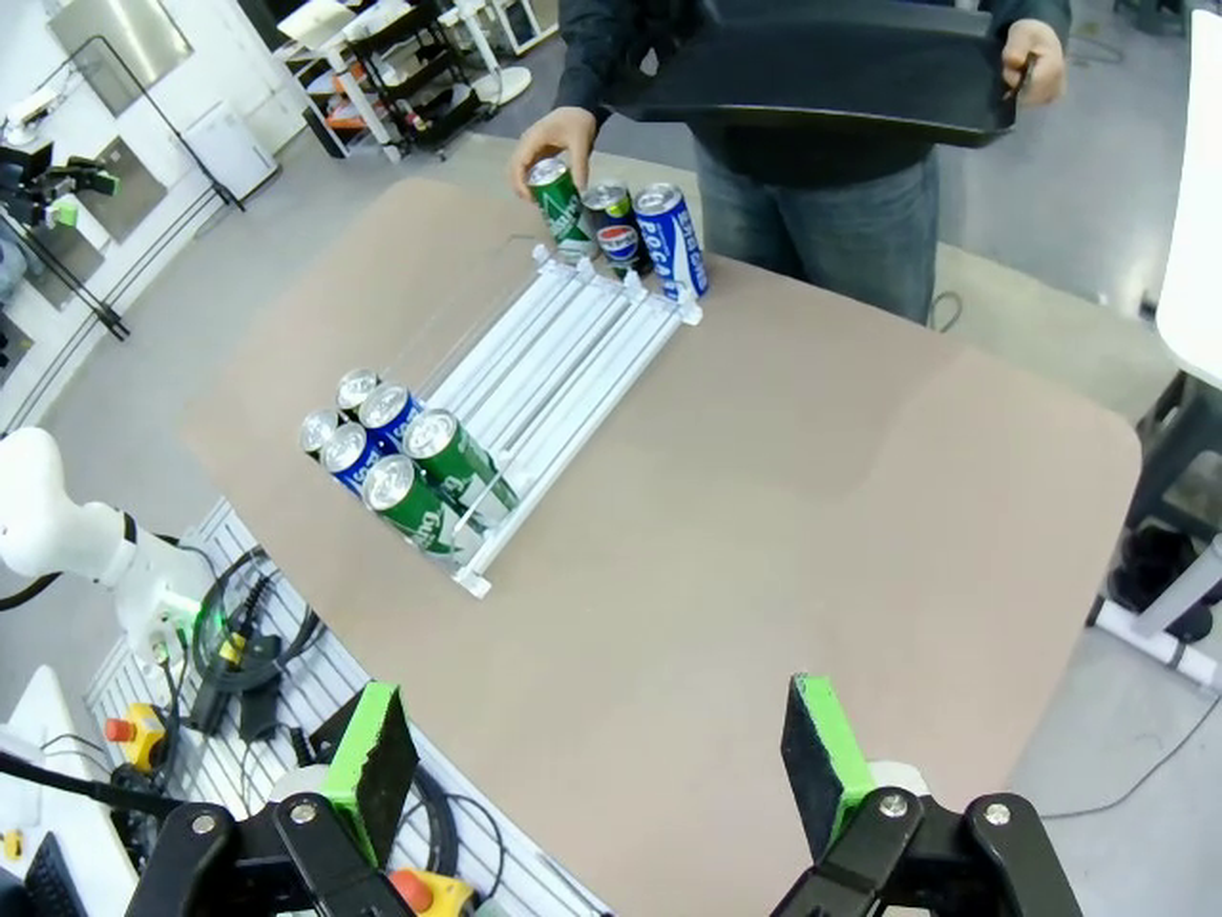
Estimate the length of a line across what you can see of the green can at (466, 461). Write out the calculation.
Physical size ≈ 5.1 cm
Edge pixels: (439, 486), (482, 448)
Size in the image = √((482 − 439)² + (486 − 448)²) = 57 px
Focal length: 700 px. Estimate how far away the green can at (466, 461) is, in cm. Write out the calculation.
Distance from the camera = focal length × physical size ÷ size in the image = 700 × 5.1 ÷ 57 = 62.6 cm
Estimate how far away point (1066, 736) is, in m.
1.115
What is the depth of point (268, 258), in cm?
304.2
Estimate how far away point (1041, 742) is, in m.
1.131
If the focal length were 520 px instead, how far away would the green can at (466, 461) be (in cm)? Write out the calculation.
Distance from the camera = focal length × physical size ÷ size in the image = 520 × 5.1 ÷ 57 = 46.5 cm
